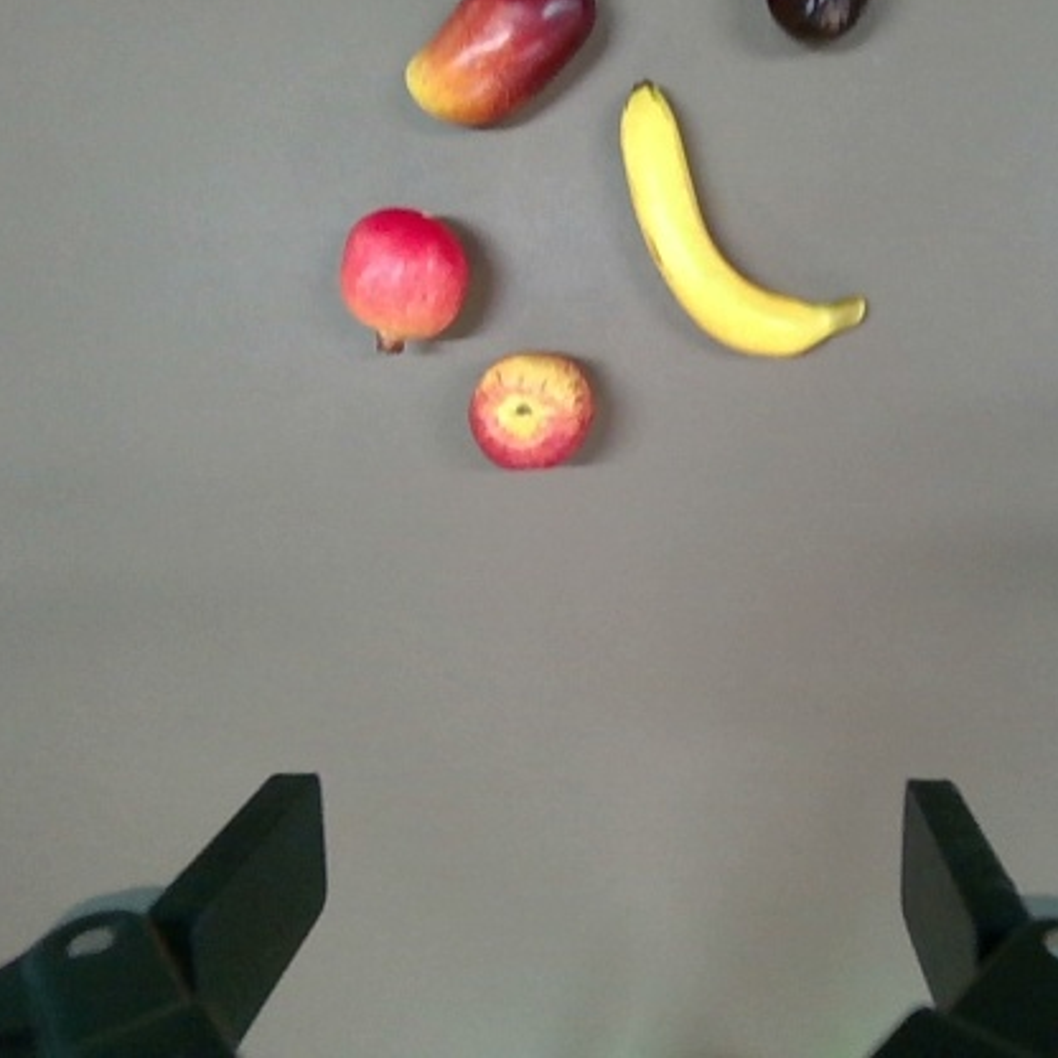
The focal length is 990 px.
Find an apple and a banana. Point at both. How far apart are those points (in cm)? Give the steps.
Apple: at (532, 398), depth: about 57.7 cm
Banana: at (743, 314), depth: about 58.2 cm
Difference across the image: about 13.3 cm
Depth difference = 58.2 - 57.7 = 0.5 cm
Distance = sqrt(difference across the image^2 + depth difference^2) = sqrt(13.3^2 + 0.5^2) = 13.3 cm
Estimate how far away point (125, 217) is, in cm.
65.8
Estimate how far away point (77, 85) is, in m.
0.648
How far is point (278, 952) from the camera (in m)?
0.132
